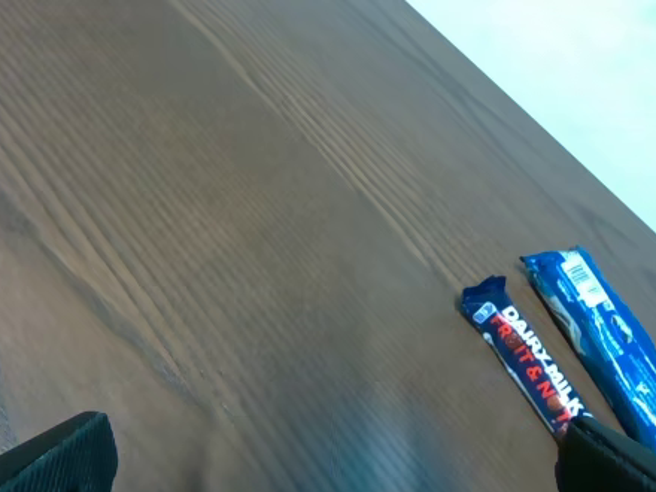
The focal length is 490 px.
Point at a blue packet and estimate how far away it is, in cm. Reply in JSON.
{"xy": [606, 334], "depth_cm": 33.0}
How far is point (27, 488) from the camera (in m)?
0.070
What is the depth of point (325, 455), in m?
0.227
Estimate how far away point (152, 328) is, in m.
0.225
